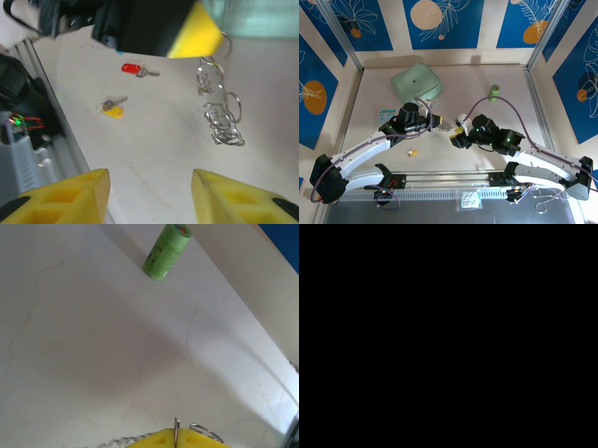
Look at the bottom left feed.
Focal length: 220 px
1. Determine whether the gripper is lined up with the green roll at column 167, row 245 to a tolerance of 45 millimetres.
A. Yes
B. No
B
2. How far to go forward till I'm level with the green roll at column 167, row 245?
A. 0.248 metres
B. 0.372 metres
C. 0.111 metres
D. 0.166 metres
B
